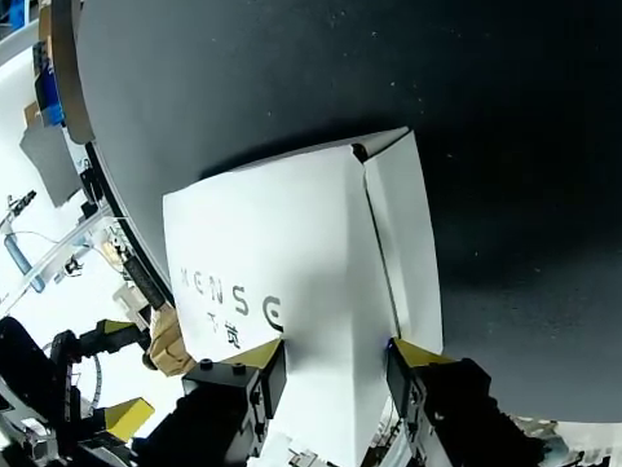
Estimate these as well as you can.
1. How far does the camera sit from point (494,158)?
80 millimeters.
2. How far does the camera sit from the box @ (312,285)?
101 millimeters.
3. How far does the camera sit from point (374,378)?
103 millimeters.
4. How far does the camera sit from point (150,393)?
2532 millimeters.
5. How far does the camera sit from point (225,274)?
147 millimeters.
6. How far does the camera sit from point (520,70)?
57 millimeters.
